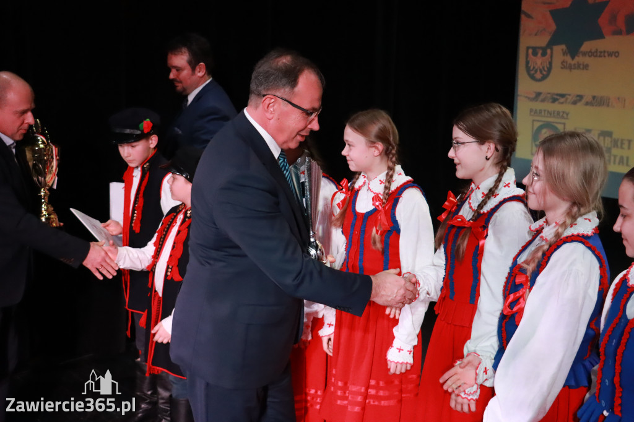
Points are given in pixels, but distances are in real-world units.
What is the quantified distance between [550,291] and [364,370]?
3.80 feet

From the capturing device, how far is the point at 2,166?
300 centimetres

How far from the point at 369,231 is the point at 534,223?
81cm

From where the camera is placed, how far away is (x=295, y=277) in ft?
6.34

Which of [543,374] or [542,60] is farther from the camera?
[542,60]

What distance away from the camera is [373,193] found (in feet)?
8.86

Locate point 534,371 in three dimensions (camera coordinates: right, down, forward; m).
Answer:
(0.56, 0.42, 1.64)

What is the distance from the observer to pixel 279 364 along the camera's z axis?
6.82ft

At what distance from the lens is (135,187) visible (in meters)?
3.54

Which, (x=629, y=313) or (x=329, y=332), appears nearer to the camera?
(x=629, y=313)

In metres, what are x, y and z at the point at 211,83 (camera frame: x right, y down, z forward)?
(-0.68, -0.81, 4.06)

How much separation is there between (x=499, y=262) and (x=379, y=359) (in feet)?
2.49

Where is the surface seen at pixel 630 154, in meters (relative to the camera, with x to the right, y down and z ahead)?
(1.93, -0.35, 3.90)

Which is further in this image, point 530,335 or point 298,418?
point 298,418

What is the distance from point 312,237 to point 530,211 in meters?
0.87

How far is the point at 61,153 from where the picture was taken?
4047 millimetres

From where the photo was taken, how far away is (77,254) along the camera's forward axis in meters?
3.24

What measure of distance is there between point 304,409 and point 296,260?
1.17 metres

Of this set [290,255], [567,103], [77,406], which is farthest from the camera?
[567,103]

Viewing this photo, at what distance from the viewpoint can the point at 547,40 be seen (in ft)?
14.3

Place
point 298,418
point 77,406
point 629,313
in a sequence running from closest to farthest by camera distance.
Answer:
point 629,313 → point 298,418 → point 77,406

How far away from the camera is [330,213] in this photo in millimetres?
2955

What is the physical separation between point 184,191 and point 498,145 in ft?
4.29
